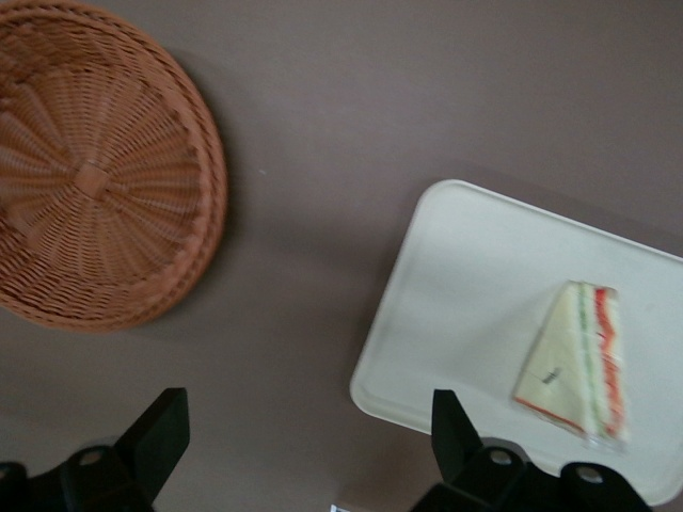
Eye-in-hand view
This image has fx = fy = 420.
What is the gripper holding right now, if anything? Nothing
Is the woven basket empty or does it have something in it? The visible part of the basket is empty.
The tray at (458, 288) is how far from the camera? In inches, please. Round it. 17
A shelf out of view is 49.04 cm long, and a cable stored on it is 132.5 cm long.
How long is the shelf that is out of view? 49.04 cm
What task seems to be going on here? Probably moving the sandwich to the basket
